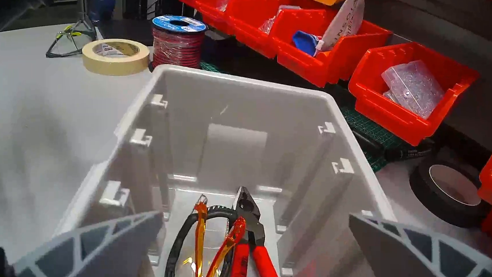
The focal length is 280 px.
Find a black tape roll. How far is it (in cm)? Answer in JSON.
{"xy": [446, 191], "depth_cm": 34.0}
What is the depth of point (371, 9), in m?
0.44
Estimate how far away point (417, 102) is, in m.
0.30
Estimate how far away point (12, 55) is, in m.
0.44
